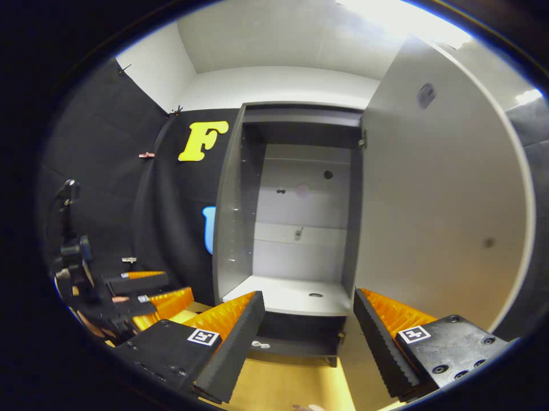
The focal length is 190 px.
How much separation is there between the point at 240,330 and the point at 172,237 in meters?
0.97

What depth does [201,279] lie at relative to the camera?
864mm

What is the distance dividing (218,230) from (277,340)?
0.51 meters

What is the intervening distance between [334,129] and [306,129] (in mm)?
87

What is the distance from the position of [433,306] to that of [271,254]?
23.92 inches

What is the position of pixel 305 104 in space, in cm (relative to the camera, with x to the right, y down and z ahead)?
(7.5, -32.6, 44.4)

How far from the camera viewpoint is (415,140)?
175 mm

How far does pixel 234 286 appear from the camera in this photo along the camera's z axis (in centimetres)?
50.7

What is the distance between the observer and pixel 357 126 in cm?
42.6

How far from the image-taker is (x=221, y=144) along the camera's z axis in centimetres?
94.5

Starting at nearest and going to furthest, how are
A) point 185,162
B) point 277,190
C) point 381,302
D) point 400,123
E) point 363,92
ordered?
1. point 381,302
2. point 400,123
3. point 277,190
4. point 185,162
5. point 363,92

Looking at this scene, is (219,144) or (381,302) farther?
(219,144)

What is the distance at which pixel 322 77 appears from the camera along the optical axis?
1294 mm

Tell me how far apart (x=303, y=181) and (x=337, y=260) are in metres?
0.37

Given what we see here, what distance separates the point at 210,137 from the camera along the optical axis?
3.166 ft

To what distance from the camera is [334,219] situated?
0.65 m

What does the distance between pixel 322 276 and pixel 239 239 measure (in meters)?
0.35

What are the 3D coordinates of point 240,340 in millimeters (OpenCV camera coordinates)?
(-24, 86, 77)

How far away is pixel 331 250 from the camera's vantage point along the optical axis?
0.64 meters

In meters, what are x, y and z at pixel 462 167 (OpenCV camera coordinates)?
(0.162, -0.042, 0.094)

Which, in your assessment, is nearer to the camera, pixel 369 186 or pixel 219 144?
pixel 369 186

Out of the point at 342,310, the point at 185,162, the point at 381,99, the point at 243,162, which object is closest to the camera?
the point at 381,99

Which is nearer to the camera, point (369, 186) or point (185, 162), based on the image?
point (369, 186)
